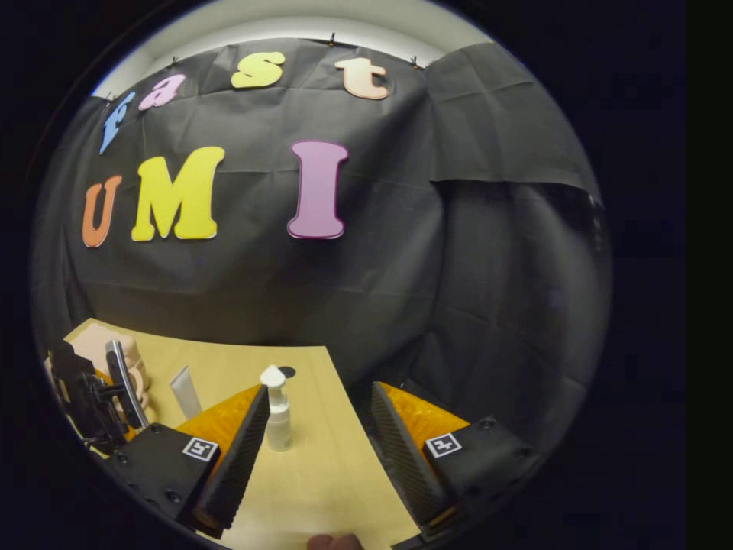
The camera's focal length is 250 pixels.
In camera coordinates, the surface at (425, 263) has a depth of 0.85 meters.
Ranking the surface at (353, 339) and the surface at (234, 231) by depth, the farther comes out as the surface at (353, 339).
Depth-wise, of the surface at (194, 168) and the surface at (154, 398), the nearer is the surface at (154, 398).
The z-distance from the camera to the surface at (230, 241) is 0.63 meters.
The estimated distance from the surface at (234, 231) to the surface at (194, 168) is 0.27 meters.
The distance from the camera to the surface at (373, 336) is 0.84 meters.
